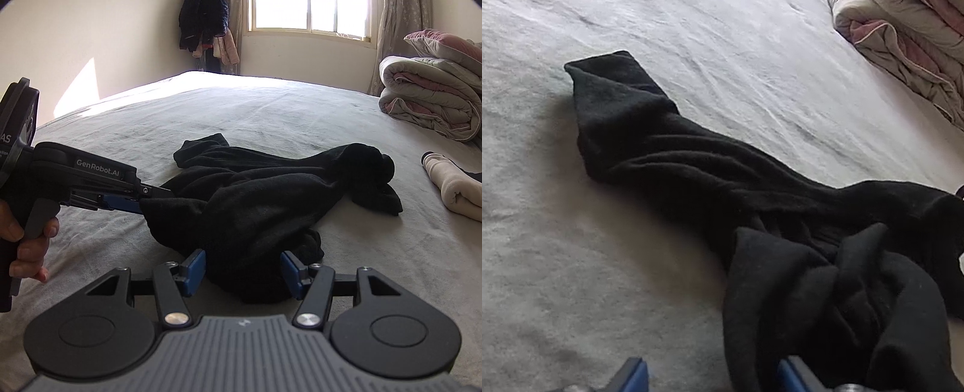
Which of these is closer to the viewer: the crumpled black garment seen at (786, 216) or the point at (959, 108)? the crumpled black garment seen at (786, 216)
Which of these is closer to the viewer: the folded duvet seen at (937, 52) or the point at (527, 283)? the point at (527, 283)
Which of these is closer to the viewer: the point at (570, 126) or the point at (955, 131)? the point at (570, 126)
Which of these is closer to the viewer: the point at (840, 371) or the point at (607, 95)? the point at (840, 371)
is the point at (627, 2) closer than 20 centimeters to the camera no
